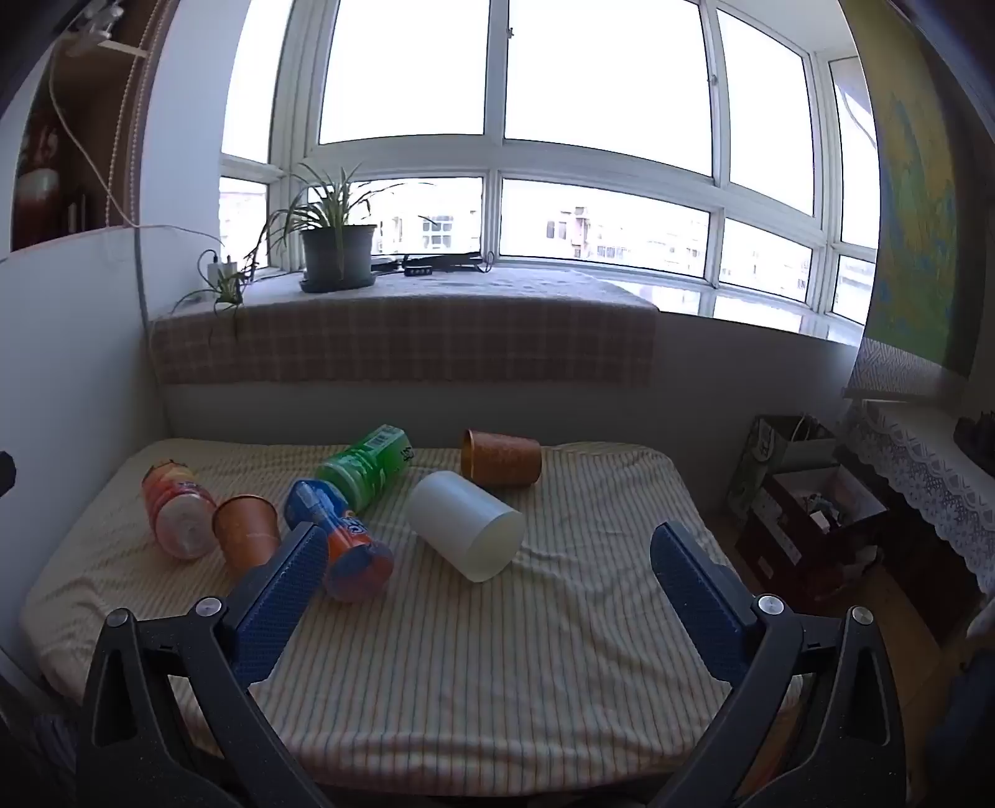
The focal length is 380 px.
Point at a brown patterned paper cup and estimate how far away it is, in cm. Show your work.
Location: (492, 461)
Edges: (497, 487), (505, 435)
Size in pixels = √((505 - 497)² + (487 - 435)²) = 53 px
True size ≈ 5.9 cm
Distance = focal length · true size / size in pixels = 380 · 5.9 / 53 = 42.3 cm
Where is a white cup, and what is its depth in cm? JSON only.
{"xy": [471, 528], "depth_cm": 29.3}
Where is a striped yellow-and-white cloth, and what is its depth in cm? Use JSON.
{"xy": [558, 674], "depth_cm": 23.3}
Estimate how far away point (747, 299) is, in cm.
122.0
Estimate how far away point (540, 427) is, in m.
0.630
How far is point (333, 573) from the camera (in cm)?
25.8
